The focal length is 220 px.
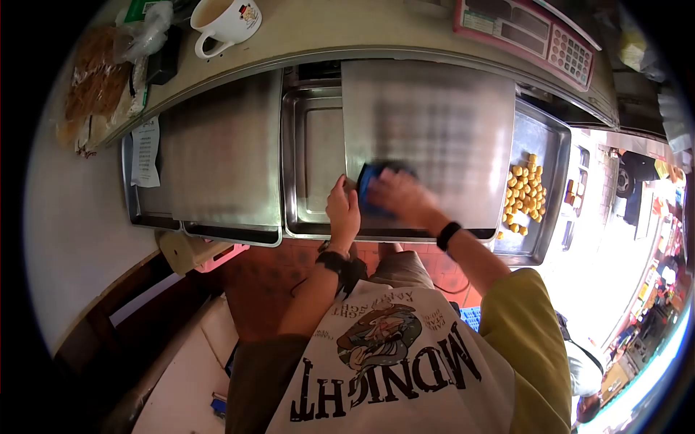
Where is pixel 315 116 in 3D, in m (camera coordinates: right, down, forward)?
(-0.125, -0.277, 0.520)

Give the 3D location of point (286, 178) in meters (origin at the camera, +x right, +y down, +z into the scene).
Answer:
(-0.199, -0.118, 0.544)

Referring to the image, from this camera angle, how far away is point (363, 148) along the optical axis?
0.460 metres

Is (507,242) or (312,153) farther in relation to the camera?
(507,242)

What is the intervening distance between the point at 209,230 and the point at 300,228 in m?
0.323

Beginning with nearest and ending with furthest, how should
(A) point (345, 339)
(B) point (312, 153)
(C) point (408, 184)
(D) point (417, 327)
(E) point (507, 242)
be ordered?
(D) point (417, 327) < (A) point (345, 339) < (C) point (408, 184) < (B) point (312, 153) < (E) point (507, 242)

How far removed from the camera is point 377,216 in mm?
513

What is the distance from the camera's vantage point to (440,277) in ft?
4.472

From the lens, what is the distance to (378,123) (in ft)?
1.413

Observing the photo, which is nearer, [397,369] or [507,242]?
[397,369]

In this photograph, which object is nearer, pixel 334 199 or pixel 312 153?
pixel 334 199

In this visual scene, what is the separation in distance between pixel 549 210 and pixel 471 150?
588 mm

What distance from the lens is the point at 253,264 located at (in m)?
1.344

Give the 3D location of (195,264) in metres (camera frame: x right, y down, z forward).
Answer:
(-0.775, 0.187, 0.799)

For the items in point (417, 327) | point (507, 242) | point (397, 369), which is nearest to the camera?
point (397, 369)

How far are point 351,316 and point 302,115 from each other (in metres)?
0.493

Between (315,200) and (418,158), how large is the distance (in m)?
0.294

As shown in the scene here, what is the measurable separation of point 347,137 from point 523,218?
0.709 metres

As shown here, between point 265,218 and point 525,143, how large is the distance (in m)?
0.878

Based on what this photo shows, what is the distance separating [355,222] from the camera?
45.0cm

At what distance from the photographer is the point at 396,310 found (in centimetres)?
30.7

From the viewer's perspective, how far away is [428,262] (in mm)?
1371

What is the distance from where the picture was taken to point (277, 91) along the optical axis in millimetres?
396
